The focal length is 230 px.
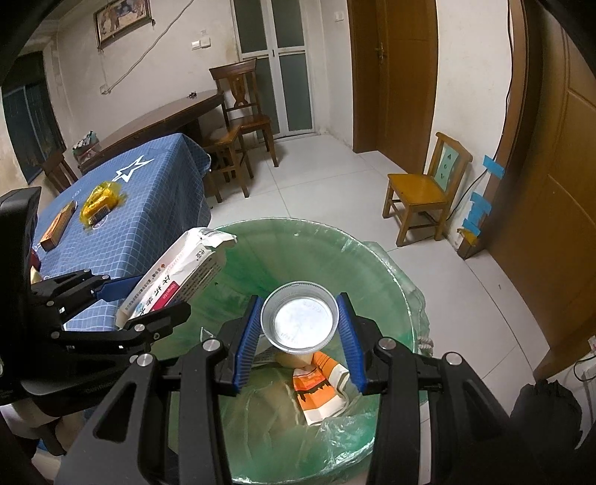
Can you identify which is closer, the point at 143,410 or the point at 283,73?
the point at 143,410

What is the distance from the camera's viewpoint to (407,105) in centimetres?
122.1

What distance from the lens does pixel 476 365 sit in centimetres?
60.3

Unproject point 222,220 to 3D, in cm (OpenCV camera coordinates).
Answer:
(-49.0, -16.3, 136.6)

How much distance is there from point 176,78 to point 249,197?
1.41m

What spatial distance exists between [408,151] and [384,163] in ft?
0.91

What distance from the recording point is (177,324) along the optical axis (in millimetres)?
130

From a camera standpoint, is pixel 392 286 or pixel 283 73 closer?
pixel 392 286

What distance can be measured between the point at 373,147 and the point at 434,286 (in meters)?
1.43

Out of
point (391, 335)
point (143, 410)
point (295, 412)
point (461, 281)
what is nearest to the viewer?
point (143, 410)

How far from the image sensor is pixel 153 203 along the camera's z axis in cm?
30.3

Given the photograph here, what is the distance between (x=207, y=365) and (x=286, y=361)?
0.21 m

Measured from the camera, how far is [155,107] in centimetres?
151.4

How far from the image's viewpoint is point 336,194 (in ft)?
4.69

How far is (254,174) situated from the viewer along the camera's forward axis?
5.692 feet

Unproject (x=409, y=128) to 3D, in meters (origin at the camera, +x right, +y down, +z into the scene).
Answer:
(0.759, -0.828, 1.313)

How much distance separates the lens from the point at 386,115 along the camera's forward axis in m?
1.50

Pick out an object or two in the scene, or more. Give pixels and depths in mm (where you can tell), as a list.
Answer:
- yellow wrapper (100, 203)
- small clear plastic cup (300, 323)
- small wooden chair (421, 194): 922 mm
- brown box (58, 226)
- blue checked cloth (149, 213): 286 mm
